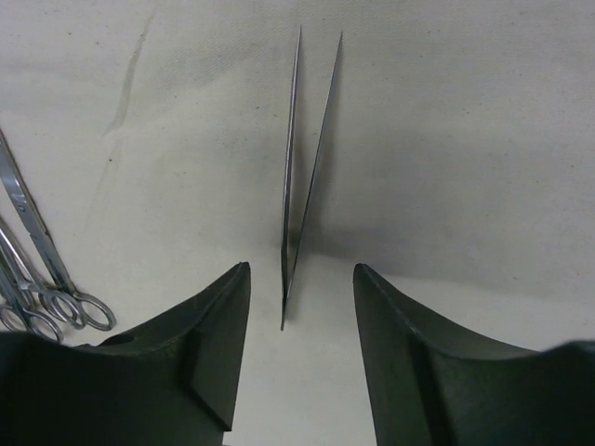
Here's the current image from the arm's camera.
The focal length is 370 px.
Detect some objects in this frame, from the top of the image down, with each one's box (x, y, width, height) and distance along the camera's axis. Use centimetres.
metal surgical scissors: [0, 130, 116, 201], 17.8 cm
metal surgical scissors: [0, 217, 87, 112], 22.4 cm
metal surgical scissors: [0, 256, 63, 87], 23.9 cm

